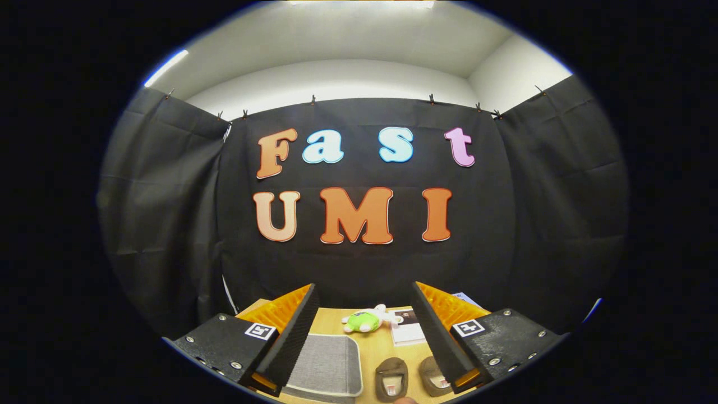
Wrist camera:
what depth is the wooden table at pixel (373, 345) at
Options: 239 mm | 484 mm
484 mm

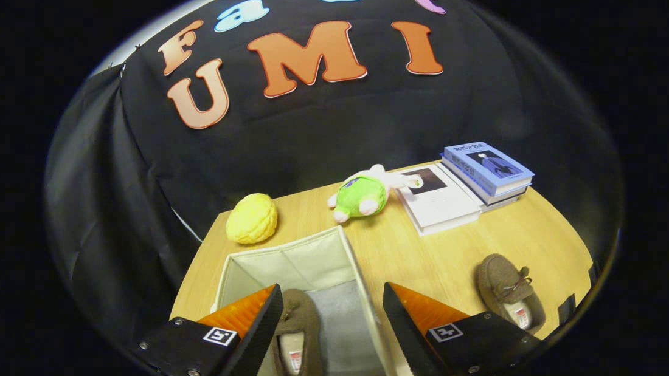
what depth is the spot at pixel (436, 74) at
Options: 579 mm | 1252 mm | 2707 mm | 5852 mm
579 mm

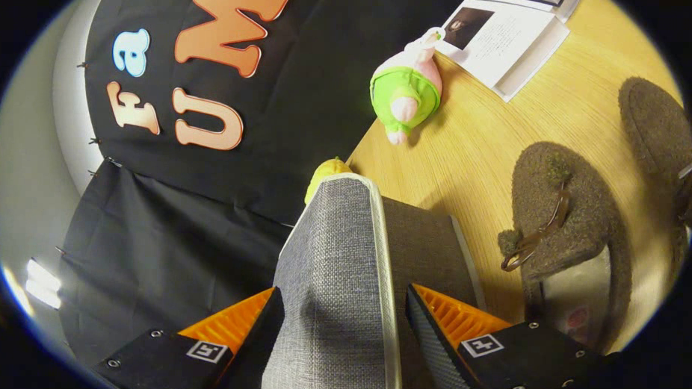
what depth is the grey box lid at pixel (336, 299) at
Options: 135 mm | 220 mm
135 mm

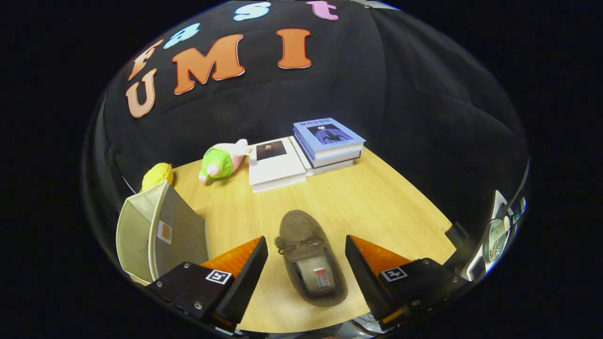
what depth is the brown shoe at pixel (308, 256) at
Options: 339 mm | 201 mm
201 mm

